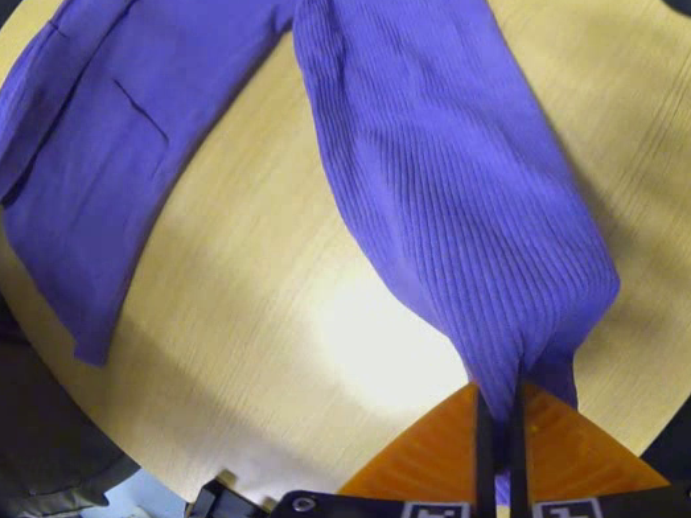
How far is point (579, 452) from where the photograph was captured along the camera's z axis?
0.090m

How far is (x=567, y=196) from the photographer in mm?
179

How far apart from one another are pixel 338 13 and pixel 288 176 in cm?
13.4

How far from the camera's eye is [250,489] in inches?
10.88

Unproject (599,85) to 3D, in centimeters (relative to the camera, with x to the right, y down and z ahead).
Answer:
(14.6, -11.9, 20.1)

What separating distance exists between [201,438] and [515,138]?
31.8cm

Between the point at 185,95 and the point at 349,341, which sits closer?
the point at 349,341

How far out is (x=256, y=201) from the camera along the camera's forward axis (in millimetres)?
266

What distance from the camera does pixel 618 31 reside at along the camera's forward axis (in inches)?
7.70

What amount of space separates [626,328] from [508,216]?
105 millimetres

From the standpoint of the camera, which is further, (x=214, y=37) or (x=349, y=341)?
(x=214, y=37)

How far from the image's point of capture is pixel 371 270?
242 mm

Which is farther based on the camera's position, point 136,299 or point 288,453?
point 136,299

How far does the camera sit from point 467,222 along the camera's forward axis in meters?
0.188

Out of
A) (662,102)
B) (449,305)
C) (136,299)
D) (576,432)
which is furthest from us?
(136,299)

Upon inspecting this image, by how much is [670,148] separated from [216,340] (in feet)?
1.050

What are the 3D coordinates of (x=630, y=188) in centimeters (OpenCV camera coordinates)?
(15.8, -4.4, 19.5)

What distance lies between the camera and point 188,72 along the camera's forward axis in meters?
0.284

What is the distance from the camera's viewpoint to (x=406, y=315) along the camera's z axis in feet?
0.772

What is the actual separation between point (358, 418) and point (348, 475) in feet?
0.172

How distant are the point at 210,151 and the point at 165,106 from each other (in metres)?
0.066

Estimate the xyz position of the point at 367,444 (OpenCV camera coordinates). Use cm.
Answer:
(0.5, 13.1, 24.4)

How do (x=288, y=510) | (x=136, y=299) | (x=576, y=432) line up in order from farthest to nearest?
(x=136, y=299) → (x=576, y=432) → (x=288, y=510)
